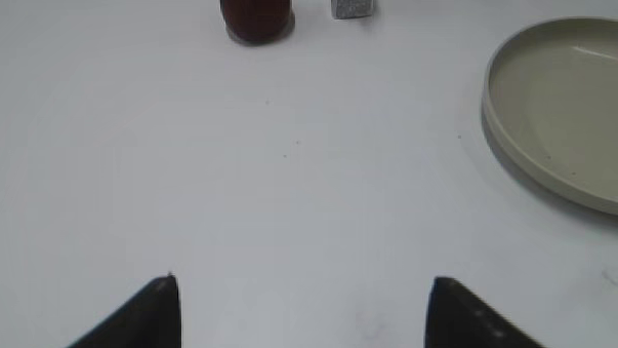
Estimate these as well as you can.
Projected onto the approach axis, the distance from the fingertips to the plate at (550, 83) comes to 0.328 m.
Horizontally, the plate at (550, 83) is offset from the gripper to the right.
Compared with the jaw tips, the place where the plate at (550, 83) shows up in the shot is higher.
